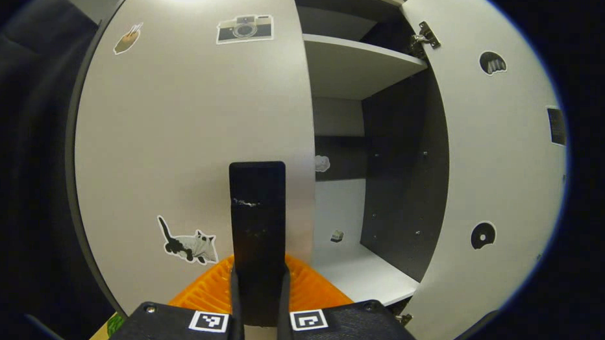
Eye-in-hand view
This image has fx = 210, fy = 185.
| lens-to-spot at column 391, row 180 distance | 0.434 meters |
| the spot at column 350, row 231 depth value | 0.552 meters |
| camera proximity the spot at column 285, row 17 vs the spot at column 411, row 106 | the spot at column 285, row 17 |
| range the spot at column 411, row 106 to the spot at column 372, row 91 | 0.136 meters |
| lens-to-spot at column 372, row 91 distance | 0.445 meters |
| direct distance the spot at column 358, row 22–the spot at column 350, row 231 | 0.603 meters |
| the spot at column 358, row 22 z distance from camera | 0.348 meters |
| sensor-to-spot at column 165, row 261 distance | 0.148 meters |
